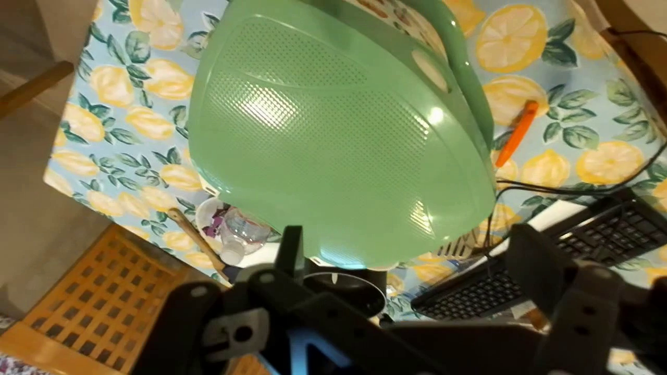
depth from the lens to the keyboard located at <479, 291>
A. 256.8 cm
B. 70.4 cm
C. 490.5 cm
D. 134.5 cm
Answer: B
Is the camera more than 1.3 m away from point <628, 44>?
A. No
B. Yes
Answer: A
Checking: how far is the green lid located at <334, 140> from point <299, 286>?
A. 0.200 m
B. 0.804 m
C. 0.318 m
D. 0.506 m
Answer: A
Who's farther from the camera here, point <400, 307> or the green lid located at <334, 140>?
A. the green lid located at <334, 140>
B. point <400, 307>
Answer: B
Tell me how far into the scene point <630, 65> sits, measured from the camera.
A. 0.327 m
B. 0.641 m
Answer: B
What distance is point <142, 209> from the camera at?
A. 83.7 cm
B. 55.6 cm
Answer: A
